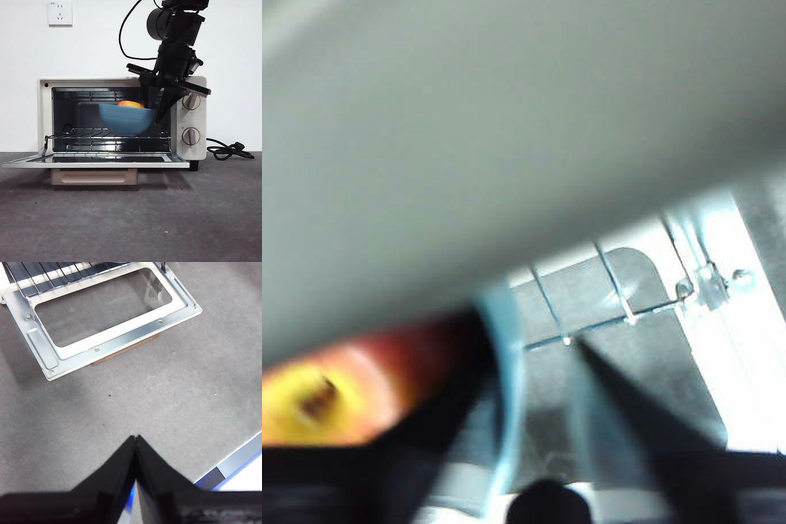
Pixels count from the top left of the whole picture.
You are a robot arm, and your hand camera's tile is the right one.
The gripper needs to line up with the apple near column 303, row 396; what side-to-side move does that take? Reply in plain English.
The left-right offset of the apple near column 303, row 396 with respect to the end effector is 0.043 metres left.

